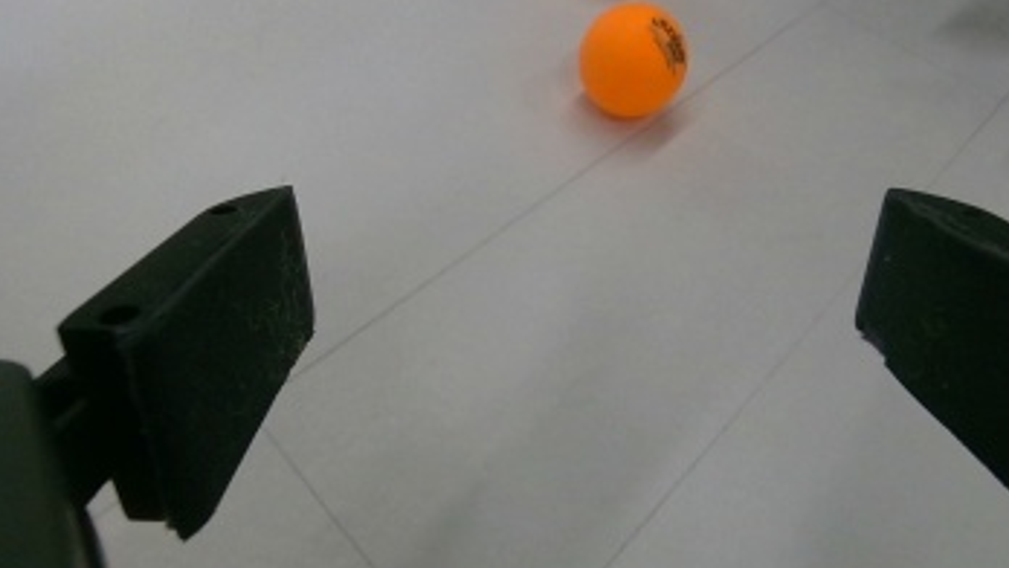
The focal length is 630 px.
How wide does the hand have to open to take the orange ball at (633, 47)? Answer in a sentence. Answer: Width-wise, the orange ball at (633, 47) comes in at 3.7 centimeters.
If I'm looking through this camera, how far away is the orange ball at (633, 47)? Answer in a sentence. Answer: The orange ball at (633, 47) appears at a camera distance of 21.5 centimeters.
